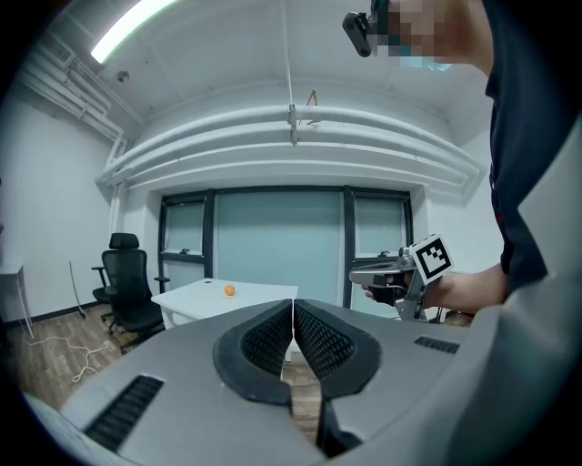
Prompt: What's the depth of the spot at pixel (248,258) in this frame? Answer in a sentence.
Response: The camera is separated from the spot at pixel (248,258) by 1.61 m.

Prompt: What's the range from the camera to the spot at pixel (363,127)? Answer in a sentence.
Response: The distance from the camera to the spot at pixel (363,127) is 0.95 m.

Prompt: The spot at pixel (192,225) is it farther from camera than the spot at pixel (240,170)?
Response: Yes.

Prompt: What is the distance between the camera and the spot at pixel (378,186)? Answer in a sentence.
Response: The distance between the lens and the spot at pixel (378,186) is 1.44 m.

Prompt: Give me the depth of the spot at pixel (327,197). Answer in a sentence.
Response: The depth at the spot at pixel (327,197) is 1.61 m.

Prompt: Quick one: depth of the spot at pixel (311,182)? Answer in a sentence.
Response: The camera is separated from the spot at pixel (311,182) by 1.48 m.

